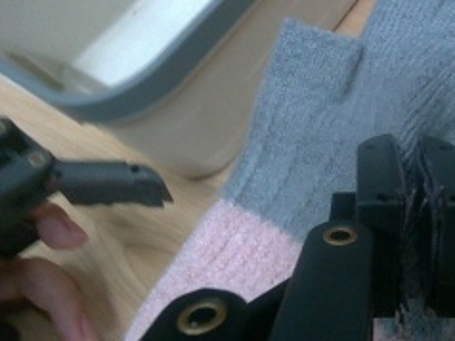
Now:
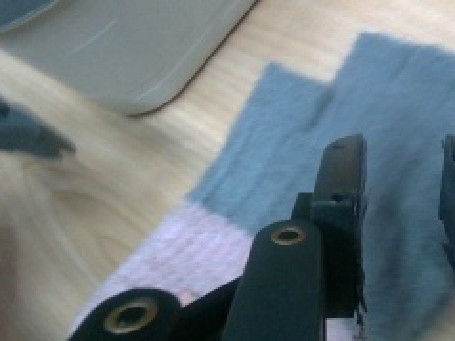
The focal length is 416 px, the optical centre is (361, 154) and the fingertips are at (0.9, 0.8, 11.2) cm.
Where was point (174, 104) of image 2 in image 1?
[231, 167]
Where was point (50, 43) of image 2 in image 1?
[154, 126]
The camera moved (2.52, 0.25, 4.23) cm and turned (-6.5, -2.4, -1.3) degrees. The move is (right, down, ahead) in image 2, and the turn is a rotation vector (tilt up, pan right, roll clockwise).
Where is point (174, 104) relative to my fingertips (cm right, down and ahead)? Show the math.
In image 1: (231, 167)
Lens distortion: small
Corrected for the turn = (231, 167) rotated by (6.5, 2.4, 1.3) degrees = (250, 117)
Parallax in x = 250 − 174 = 76 px
Pixels from centre = 250 − 361 = -111 px
Depth = (focal length × move right − pixels from centre × move ahead) ÷ parallax = (416 × 2.52 − (-111) × 4.23) ÷ 76 = (1048.32 − (-469.53)) ÷ 76 = 1517.85 ÷ 76 = 20.0 cm
Right of the camera = (x − centre x) × depth ÷ focal length = (174 − 361) × 20.0 ÷ 416 = -9.0 cm
Down from the camera = (y − centre y) × depth ÷ focal length = (104 − 154) × 20.0 ÷ 416 = -2.4 cm
Offset = (right, down, depth) − fingertips = (-9.0, -2.4, 20.0) − (0.9, 0.8, 11.2) = (-9.9, -3.2, 8.8) cm
If I closed now, would that point be between the fingertips? no
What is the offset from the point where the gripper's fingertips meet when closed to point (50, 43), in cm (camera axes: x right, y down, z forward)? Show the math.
In image 1: (154, 126)
Lens distortion: small
Corrected for the turn = (154, 126) rotated by (6.5, 2.4, 1.3) degrees = (174, 75)
Parallax in x = 174 − 50 = 124 px
Pixels from centre = 174 − 361 = -187 px
Depth = (focal length × move right − pixels from centre × move ahead) ÷ parallax = (416 × 2.52 − (-187) × 4.23) ÷ 124 = (1048.32 − (-791.01)) ÷ 124 = 1839.33 ÷ 124 = 14.8 cm
Right of the camera = (x − centre x) × depth ÷ focal length = (50 − 361) × 14.8 ÷ 416 = -11.1 cm
Down from the camera = (y − centre y) × depth ÷ focal length = (43 − 154) × 14.8 ÷ 416 = -3.9 cm
Offset = (right, down, depth) − fingertips = (-11.1, -3.9, 14.8) − (0.9, 0.8, 11.2) = (-12.0, -4.7, 3.6) cm
If I closed now, would that point be between the fingertips? no
